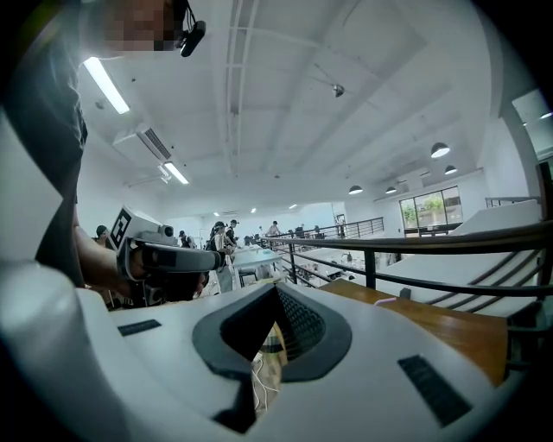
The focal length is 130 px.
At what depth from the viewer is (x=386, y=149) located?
3733 millimetres

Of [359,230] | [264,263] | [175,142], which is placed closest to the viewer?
[264,263]

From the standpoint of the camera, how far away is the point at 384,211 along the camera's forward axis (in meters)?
6.148

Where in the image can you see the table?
[441,328]

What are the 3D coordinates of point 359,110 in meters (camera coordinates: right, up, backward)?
(2.079, 2.729, -2.313)

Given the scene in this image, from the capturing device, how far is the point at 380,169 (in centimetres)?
512.3

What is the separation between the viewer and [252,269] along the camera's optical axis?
8.876 feet

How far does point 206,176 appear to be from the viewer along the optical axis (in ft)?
14.269

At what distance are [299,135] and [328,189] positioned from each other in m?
3.045

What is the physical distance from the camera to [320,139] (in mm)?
3571

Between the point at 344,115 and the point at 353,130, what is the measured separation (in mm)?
804

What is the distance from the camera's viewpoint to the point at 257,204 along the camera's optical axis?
5.075 metres

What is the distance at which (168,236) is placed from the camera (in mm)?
181

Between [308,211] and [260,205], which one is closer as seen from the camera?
[260,205]

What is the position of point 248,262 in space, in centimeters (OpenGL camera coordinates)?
(-45.4, -69.5, -205.1)

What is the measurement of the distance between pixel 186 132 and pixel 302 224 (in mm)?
5650

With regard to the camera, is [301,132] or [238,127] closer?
[238,127]

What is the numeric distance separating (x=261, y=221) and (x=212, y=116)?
4.533 metres
